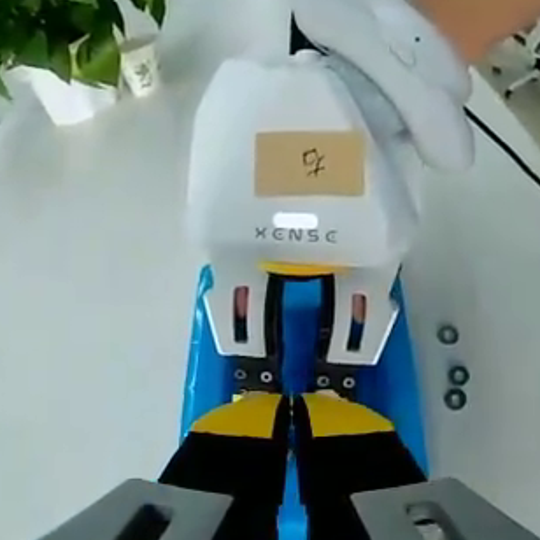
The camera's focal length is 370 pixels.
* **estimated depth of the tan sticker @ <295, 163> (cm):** 8
